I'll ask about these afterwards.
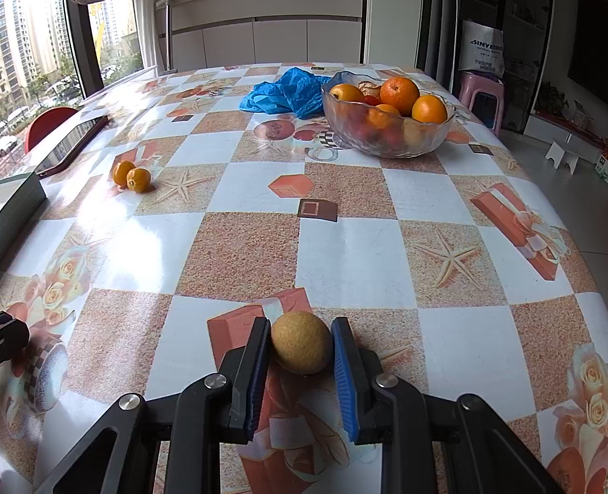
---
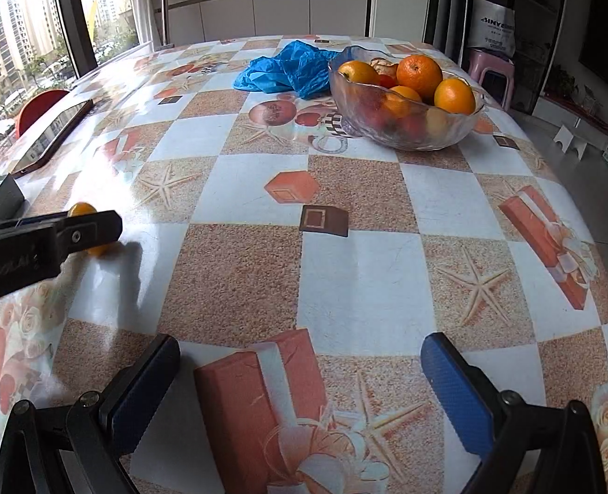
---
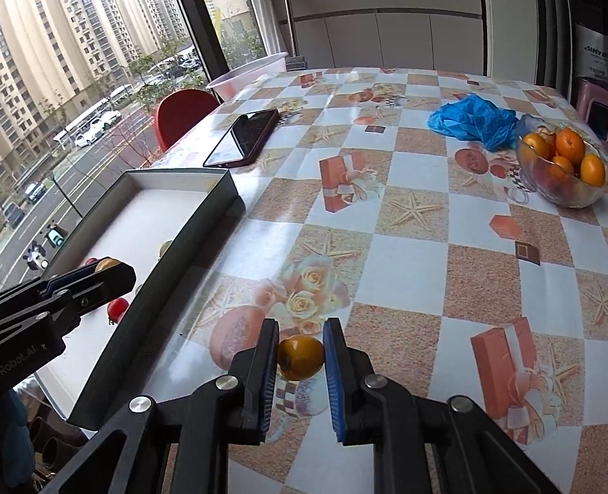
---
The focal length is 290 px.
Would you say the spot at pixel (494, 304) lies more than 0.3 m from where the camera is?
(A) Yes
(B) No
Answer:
B
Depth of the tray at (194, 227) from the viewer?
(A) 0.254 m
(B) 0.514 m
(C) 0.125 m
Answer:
A
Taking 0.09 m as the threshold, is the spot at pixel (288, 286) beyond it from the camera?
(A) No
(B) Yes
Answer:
B
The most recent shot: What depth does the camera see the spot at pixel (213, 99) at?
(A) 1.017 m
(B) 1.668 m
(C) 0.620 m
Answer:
A
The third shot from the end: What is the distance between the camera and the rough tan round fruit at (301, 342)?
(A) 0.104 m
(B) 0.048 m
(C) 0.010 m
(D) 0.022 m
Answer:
A
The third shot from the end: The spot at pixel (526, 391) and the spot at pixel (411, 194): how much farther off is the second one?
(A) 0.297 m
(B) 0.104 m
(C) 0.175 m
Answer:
B
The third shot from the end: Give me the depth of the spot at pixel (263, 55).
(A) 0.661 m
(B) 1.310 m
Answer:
B
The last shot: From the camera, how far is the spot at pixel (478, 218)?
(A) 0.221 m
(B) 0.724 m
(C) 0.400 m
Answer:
A
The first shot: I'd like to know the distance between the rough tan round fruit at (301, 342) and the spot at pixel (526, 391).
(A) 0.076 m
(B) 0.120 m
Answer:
B
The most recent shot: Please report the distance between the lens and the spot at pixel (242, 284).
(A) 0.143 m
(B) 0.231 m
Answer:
B
